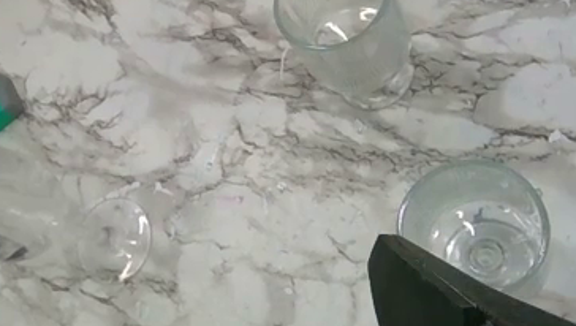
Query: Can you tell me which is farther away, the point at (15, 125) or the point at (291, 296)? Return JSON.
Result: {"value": "point at (15, 125)"}
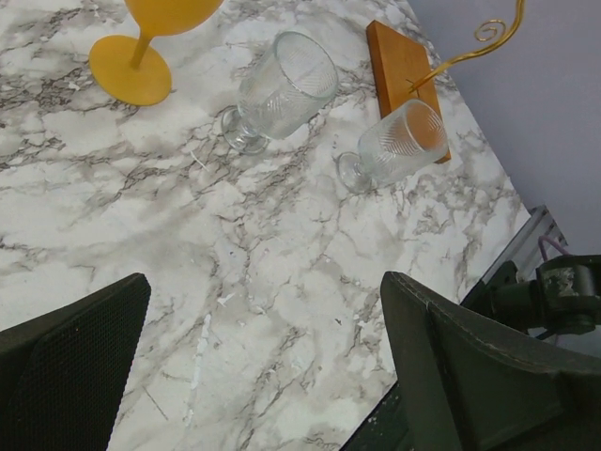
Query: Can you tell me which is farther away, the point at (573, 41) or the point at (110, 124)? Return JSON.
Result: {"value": "point at (573, 41)"}
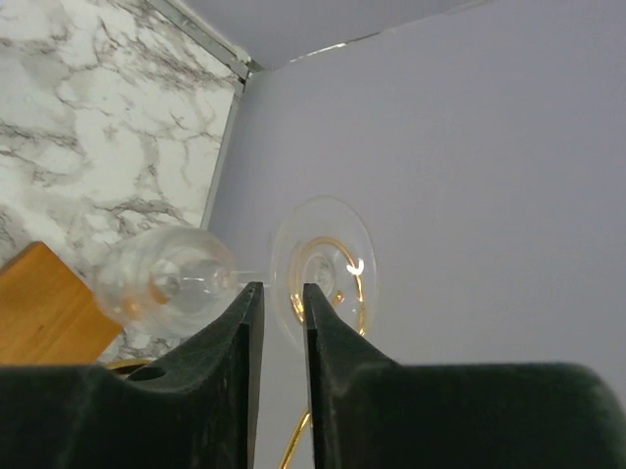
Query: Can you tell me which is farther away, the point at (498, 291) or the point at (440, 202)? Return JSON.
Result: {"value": "point at (440, 202)"}
